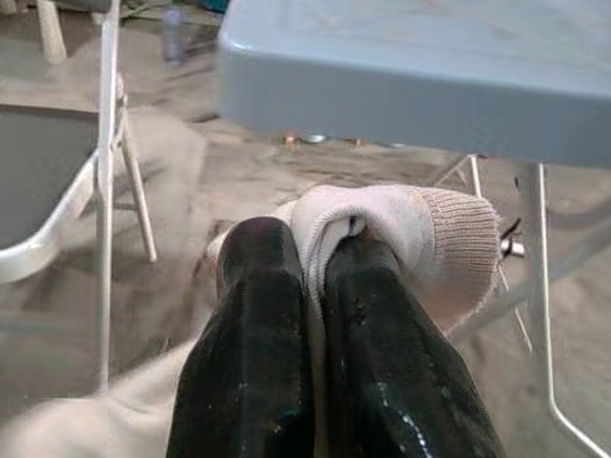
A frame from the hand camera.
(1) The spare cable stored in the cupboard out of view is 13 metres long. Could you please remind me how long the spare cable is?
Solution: 13 metres
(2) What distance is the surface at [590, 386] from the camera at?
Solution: Approx. 1011 mm
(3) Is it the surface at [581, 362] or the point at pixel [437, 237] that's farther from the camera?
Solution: The surface at [581, 362]
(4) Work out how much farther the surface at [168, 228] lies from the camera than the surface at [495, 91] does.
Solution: Approx. 884 mm
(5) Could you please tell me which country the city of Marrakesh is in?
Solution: Morocco
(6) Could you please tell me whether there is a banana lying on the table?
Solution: No, there isn't.
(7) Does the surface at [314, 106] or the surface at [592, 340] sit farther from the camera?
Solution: The surface at [592, 340]
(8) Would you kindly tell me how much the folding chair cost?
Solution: I'm afraid the photo can't show what the chair cost.
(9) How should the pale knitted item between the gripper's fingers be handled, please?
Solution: Grip it gently and lift it slowly so the knit doesn't snag or stretch.
